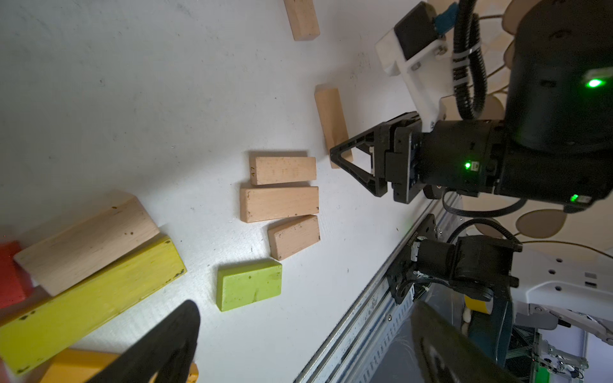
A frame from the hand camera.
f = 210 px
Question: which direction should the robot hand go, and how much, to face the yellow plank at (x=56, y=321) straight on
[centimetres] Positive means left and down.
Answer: (+14.4, +3.0)

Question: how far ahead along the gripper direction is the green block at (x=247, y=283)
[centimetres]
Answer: 7.4

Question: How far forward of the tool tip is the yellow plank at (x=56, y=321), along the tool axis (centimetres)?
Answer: 1.6

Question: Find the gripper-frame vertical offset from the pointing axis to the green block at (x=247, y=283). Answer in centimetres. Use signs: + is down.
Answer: +6.9

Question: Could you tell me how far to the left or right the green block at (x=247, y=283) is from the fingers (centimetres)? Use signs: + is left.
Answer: +5.2

